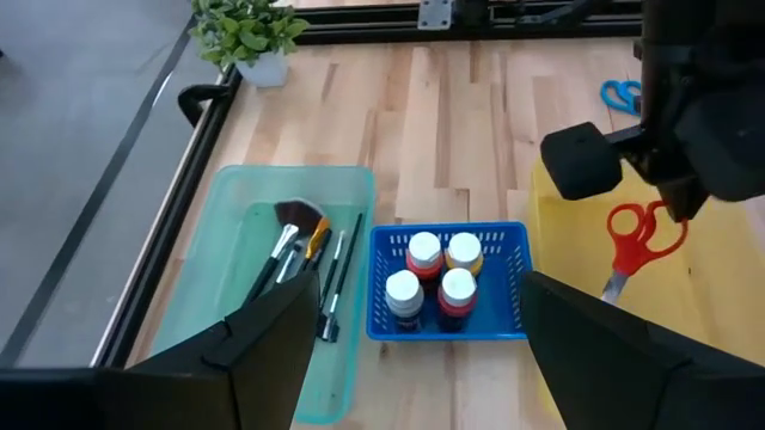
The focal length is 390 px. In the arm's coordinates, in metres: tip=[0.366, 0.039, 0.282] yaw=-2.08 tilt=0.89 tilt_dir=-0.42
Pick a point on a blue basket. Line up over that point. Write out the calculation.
Blue basket: at (508, 281)
Going straight down, the gripper lands at: (434, 398)
Error right in the picture ≈ 0.084 m
Error up in the picture ≈ 0.111 m
Picture right, in the arm's axes = (cos(yaw), sin(yaw)) = (cos(-2.08), sin(-2.08)) = (-0.487, -0.873)
Picture up, in the arm's axes = (-sin(yaw), cos(yaw)) = (0.873, -0.487)
Move = error right · picture right + error up · picture up = 0.084 · (-0.487, -0.873) + 0.111 · (0.873, -0.487) = (0.056, -0.127) m
Target = tip + move = (0.366, 0.039) + (0.056, -0.127) = (0.422, -0.088) m
Distance to move = √(0.056² + (-0.127)²) = 0.139 m
Lined up already (within 0.02 m)? 0.139 ≥ 0.02, so no
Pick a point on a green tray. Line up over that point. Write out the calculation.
Green tray: at (239, 197)
Going straight down, the gripper lands at: (434, 398)
Error right in the picture ≈ -0.225 m
Error up in the picture ≈ 0.228 m
Picture right, in the arm's axes = (cos(yaw), sin(yaw)) = (cos(-2.08), sin(-2.08)) = (-0.487, -0.873)
Picture up, in the arm's axes = (-sin(yaw), cos(yaw)) = (0.873, -0.487)
Move = error right · picture right + error up · picture up = -0.225 · (-0.487, -0.873) + 0.228 · (0.873, -0.487) = (0.309, 0.085) m
Target = tip + move = (0.366, 0.039) + (0.309, 0.085) = (0.675, 0.124) m
Distance to move = √(0.309² + 0.085²) = 0.320 m
Lined up already (within 0.02 m)? 0.320 ≥ 0.02, so no
